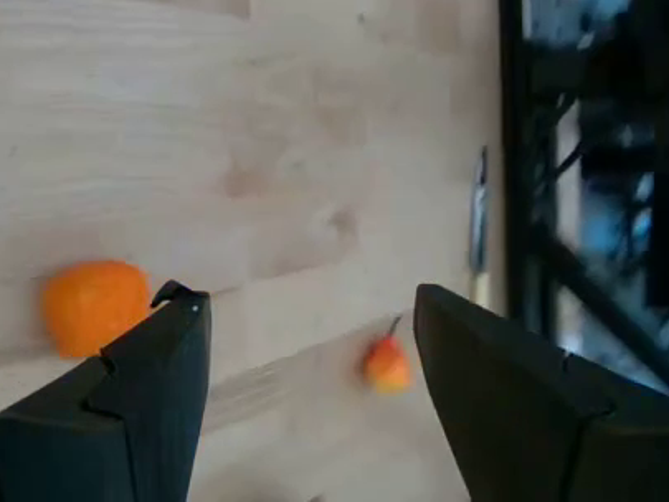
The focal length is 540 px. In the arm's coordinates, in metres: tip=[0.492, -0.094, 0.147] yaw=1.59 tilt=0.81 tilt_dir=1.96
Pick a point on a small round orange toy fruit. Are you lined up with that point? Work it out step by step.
Small round orange toy fruit: pixel (96, 306)
Where the gripper would land if lowered vertically: (32, 236)
Offset right in the picture ≈ 0.011 m
Offset up in the picture ≈ -0.024 m
Picture right, in the arm's axes = (cos(yaw), sin(yaw)) = (cos(1.59), sin(1.59)) = (-0.019, 1.000)
Picture up, in the arm's axes = (-sin(yaw), cos(yaw)) = (-1.000, -0.019)
Move = offset right * picture right + offset up * picture up = 0.011 * (-0.019, 1.000) + (-0.024) * (-1.000, -0.019) = (0.024, 0.011) m
Target = tip + move = (0.492, -0.094) + (0.024, 0.011) = (0.516, -0.083) m
Length of the move = sqrt(0.024^2 + 0.011^2) = 0.026 m
Lined up (within 0.02 m)? 0.026 >= 0.02, so no
